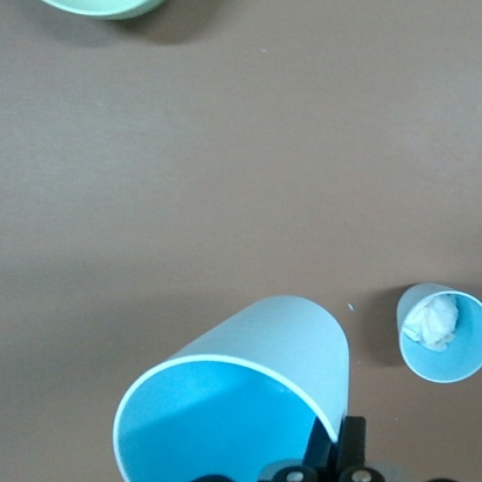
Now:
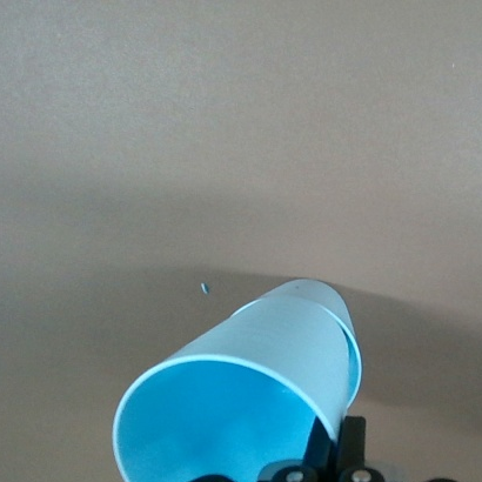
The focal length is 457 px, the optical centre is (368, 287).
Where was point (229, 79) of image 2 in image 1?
[346, 162]
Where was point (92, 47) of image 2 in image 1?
[250, 162]
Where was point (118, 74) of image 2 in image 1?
[270, 176]
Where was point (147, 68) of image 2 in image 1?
[289, 167]
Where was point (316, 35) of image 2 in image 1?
[398, 122]
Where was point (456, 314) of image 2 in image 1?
out of view
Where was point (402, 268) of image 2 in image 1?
out of view
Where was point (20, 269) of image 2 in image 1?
[219, 325]
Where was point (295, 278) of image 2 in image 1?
[412, 284]
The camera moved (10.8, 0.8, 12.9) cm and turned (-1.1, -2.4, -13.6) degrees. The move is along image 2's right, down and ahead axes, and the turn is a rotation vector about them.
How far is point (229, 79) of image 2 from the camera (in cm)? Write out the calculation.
In image 1: (346, 162)
Lens distortion: small
With the camera's turn undone = (346, 162) rotated by (1.1, 2.4, 13.6) degrees = (396, 153)
Shift in x = 396 - 229 = 167 px
Pixels from centre = 396 - 368 = 28 px
Depth = (focal length * move right - pixels from centre * move ahead) / shift = (457 * 10.8 - 28 * 12.9) / 167 = (4935.6 - 361.2) / 167 = 4574.4 / 167 = 27.4 cm
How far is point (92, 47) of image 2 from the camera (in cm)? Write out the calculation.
In image 1: (250, 162)
Lens distortion: small
With the camera's turn undone = (250, 162) rotated by (1.1, 2.4, 13.6) degrees = (303, 132)
Shift in x = 303 - 92 = 211 px
Pixels from centre = 303 - 368 = -65 px
Depth = (focal length * move right - pixels from centre * move ahead) / shift = (457 * 10.8 - (-65) * 12.9) / 211 = (4935.6 - (-838.5)) / 211 = 5774.1 / 211 = 27.4 cm
